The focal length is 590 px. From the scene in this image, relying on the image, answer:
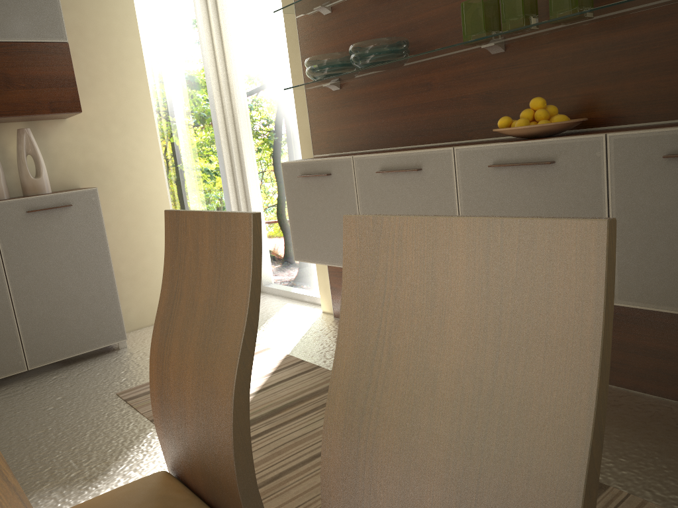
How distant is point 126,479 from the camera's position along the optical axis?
7.03ft

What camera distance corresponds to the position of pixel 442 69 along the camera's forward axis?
2.72 metres

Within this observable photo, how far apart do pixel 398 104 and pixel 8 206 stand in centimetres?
219

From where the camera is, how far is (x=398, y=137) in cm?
303

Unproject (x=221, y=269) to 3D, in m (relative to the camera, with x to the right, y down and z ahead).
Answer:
(-0.21, 0.03, 1.04)

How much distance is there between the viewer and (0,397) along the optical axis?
3122 millimetres

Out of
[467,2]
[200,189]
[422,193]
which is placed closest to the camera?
[467,2]

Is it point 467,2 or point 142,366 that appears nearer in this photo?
point 467,2

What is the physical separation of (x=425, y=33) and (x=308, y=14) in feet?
2.86

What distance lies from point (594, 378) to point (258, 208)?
411 centimetres

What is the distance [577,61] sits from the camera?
2.23 metres

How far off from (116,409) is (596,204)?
2265mm

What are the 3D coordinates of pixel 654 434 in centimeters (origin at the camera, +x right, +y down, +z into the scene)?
(108, 62, 202)

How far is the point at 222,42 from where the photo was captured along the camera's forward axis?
4387 mm

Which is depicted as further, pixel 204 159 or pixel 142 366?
pixel 204 159

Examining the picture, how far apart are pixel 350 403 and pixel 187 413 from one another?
1.53 ft

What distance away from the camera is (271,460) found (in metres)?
2.15

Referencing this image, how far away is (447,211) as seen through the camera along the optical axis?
243 cm

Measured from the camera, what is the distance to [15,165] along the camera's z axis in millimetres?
3534

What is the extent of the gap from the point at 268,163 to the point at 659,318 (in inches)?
112

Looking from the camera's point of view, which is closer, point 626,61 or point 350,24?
point 626,61

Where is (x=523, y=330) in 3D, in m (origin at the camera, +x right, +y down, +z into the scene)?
(0.19, 0.08, 0.59)

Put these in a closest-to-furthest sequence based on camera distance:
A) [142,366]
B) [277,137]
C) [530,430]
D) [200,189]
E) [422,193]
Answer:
[530,430], [422,193], [142,366], [277,137], [200,189]
